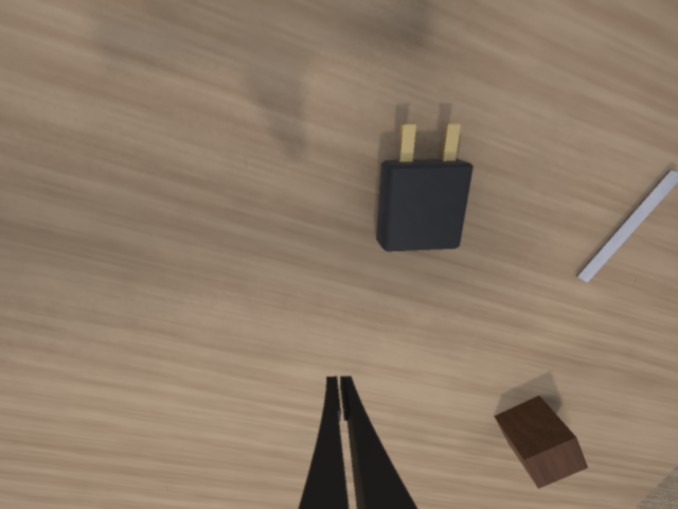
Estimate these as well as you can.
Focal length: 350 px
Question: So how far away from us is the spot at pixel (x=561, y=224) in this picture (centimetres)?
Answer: 21.8cm.

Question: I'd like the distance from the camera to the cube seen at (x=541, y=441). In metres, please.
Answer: 0.248m.

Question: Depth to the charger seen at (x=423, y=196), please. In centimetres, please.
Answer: 17.6cm.

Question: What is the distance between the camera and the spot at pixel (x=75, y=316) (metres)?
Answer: 0.192m.

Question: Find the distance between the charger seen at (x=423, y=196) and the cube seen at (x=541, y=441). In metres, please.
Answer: 0.196m.

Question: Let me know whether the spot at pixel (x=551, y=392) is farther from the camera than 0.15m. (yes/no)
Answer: Yes.

